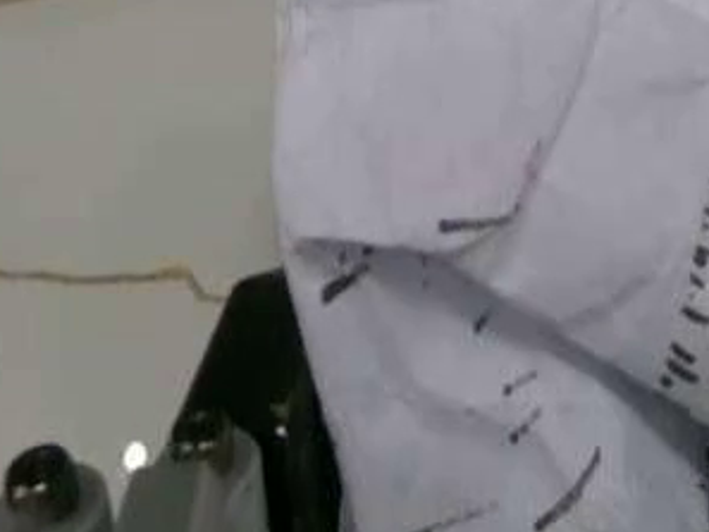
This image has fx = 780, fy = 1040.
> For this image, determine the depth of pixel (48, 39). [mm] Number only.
249
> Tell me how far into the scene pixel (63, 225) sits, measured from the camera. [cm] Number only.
20.6
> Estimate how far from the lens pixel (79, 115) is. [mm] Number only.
226
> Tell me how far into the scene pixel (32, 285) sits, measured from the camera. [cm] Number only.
19.8
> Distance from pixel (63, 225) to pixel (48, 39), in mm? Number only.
64
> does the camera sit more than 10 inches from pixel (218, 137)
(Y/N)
N
